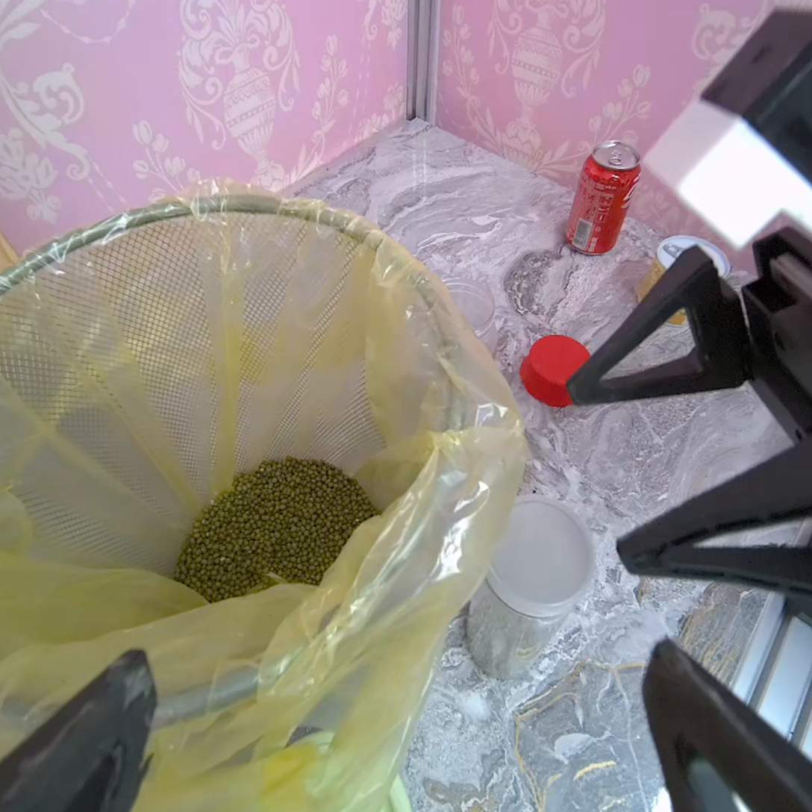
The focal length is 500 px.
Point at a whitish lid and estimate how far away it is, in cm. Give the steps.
Position in the image: (542, 568)
Edges: (524, 614), (567, 506)
Span in the image = √((567 - 524)² + (614 - 506)²) = 116 px
Real span ≈ 5.7 cm
Distance = focal length · real span / span in the image = 500 · 5.7 / 116 = 24.6 cm
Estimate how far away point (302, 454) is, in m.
0.444
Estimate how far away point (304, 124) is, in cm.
74.0
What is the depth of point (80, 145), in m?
0.535
